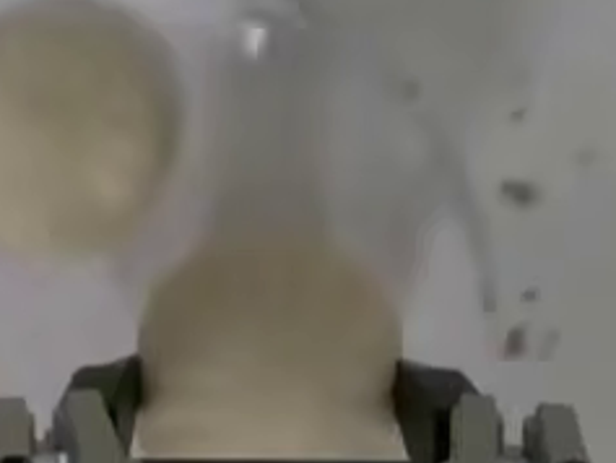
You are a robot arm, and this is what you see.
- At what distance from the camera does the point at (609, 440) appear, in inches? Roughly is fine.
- Roughly 15 inches from the viewpoint.
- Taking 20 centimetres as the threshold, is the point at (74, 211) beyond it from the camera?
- Yes
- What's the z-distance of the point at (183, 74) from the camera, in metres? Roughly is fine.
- Close to 0.33 metres.
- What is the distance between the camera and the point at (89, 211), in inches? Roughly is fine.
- Close to 13 inches.
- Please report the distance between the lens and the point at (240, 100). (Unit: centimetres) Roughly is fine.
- Maybe 34 centimetres.
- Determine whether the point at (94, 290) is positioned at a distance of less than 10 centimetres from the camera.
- No
